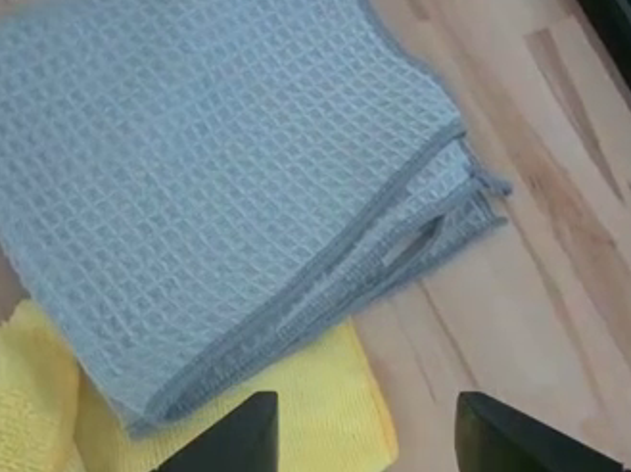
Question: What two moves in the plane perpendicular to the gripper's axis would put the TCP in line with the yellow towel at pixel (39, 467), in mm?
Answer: 99 mm left, then 64 mm down

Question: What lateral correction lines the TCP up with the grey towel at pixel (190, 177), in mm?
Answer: 62 mm left

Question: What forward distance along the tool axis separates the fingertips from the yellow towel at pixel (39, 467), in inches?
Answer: 2.9 in

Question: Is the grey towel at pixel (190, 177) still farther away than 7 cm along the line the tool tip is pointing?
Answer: Yes

